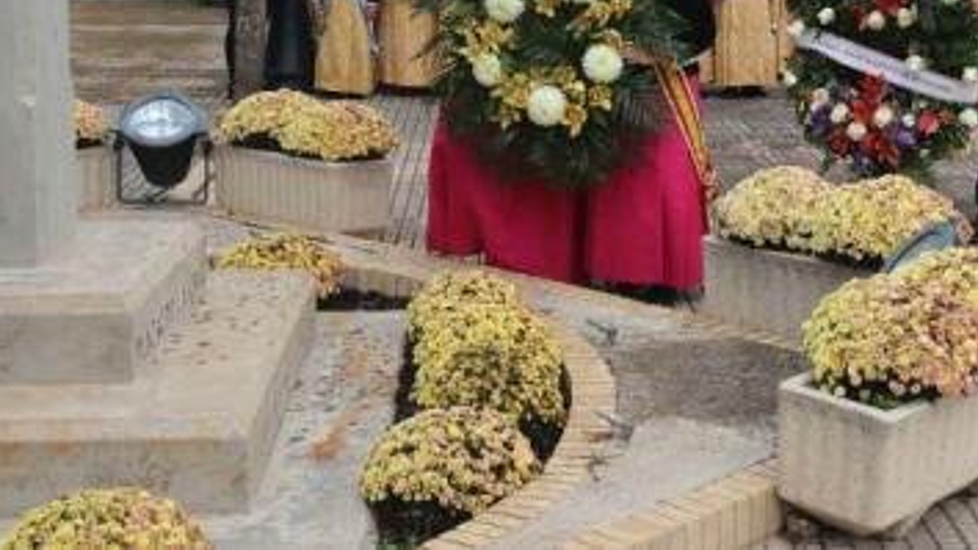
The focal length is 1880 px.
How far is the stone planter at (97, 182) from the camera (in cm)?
948.4
